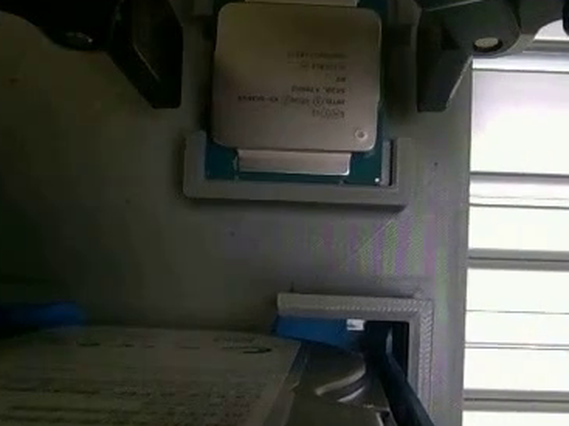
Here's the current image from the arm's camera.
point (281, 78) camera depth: 6 inches.
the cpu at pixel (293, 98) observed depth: 6 inches.
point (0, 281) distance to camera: 7 inches.
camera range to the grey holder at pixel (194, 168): 6 inches.
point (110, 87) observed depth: 7 inches.
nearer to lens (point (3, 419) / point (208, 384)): Point (3, 419).
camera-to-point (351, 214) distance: 6 inches.
